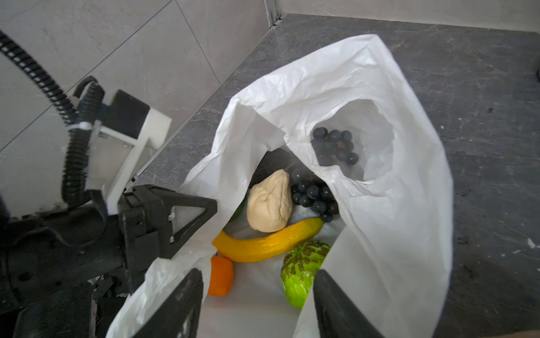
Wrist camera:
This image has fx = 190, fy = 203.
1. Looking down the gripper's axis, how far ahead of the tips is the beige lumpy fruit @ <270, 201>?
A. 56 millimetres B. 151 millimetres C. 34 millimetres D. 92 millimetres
B.
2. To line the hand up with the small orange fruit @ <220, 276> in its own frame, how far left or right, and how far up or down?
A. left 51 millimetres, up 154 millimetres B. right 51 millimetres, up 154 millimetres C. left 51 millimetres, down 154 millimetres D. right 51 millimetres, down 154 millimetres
C.
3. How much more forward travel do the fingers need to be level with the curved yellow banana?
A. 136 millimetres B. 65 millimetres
A.
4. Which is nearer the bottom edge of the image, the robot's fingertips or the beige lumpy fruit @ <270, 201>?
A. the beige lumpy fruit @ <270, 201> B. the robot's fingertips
B.
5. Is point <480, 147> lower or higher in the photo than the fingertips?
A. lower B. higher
B.
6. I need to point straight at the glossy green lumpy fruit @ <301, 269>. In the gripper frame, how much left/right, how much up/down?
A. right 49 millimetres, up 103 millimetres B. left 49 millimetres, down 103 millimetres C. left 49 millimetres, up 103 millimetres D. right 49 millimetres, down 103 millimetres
D.
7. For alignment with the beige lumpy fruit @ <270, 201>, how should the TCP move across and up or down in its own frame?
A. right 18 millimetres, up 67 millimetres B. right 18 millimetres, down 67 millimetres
B.
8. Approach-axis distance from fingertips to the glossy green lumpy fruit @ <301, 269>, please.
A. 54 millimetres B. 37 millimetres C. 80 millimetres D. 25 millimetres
C.
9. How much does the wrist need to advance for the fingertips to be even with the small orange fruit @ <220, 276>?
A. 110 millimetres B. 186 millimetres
A.
